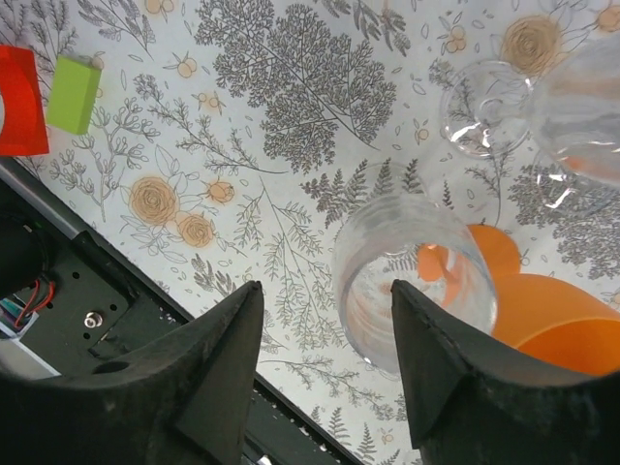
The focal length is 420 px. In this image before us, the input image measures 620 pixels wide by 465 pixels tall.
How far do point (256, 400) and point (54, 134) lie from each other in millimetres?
277

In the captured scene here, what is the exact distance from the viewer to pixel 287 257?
342 mm

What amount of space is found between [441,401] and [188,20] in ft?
1.01

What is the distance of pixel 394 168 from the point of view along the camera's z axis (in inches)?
12.40

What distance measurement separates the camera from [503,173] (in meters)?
0.31

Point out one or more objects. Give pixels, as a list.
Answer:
- clear wine glass [413,281]
- orange glass [573,329]

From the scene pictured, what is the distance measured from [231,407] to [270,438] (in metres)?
0.33

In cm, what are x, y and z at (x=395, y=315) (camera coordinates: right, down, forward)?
(2.8, 2.7, 13.3)

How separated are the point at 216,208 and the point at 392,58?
0.17 m

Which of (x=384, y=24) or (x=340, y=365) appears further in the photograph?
(x=340, y=365)

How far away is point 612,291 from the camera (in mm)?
325

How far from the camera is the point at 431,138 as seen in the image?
1.006ft

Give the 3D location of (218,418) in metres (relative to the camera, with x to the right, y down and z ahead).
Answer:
(-0.019, 0.039, 0.088)

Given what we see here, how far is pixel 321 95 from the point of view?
0.31 metres

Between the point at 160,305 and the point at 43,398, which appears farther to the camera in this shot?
the point at 160,305

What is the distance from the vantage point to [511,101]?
0.966ft

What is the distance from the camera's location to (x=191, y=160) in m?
0.33

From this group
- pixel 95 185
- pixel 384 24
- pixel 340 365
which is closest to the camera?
pixel 384 24
